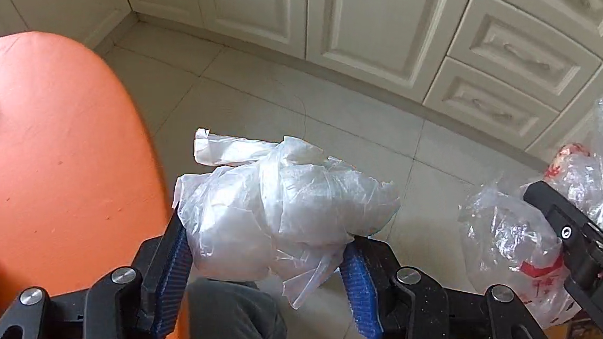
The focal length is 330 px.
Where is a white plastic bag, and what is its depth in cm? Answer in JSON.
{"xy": [284, 211], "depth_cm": 9.4}
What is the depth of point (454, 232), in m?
0.838
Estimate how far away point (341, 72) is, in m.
1.123
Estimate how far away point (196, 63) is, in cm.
124.5
